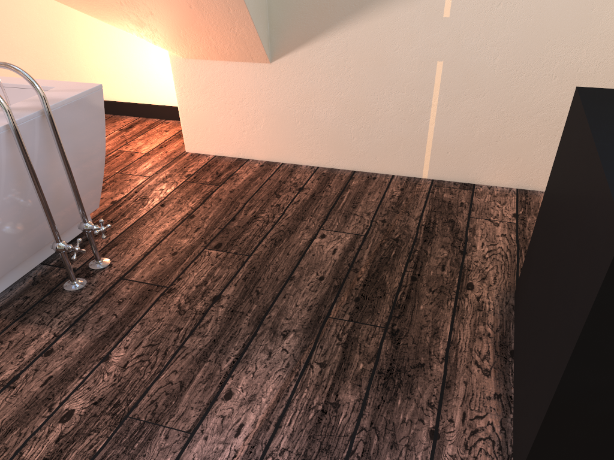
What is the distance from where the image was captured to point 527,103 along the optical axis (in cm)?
247

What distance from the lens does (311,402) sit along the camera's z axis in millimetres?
1575

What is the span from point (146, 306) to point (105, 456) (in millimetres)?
630

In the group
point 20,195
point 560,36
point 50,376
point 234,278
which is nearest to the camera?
point 50,376

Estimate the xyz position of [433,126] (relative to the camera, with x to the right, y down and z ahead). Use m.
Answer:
(0.63, -0.63, 2.67)

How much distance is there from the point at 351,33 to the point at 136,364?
5.92 feet

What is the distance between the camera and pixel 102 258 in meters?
2.23

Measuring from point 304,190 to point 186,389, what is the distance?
4.58 feet

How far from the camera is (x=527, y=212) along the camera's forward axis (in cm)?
251

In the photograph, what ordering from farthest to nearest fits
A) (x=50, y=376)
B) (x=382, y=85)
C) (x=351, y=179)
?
(x=351, y=179)
(x=382, y=85)
(x=50, y=376)

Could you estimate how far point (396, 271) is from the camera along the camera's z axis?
6.94ft

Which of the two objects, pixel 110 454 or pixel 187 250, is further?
pixel 187 250

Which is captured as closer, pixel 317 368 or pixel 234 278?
pixel 317 368

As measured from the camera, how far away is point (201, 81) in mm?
2928

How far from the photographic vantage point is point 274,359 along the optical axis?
1722 mm

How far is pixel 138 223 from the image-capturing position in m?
2.48

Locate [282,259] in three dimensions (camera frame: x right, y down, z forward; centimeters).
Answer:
(-10, 3, 221)

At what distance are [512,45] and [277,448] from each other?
1.98 meters

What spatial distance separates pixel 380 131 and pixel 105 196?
1.46 metres

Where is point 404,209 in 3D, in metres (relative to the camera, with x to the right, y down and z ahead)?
(0.47, -0.20, 2.56)

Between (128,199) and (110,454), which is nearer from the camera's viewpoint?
(110,454)

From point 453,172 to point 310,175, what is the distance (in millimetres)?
754

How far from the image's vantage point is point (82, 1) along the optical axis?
2.61 meters
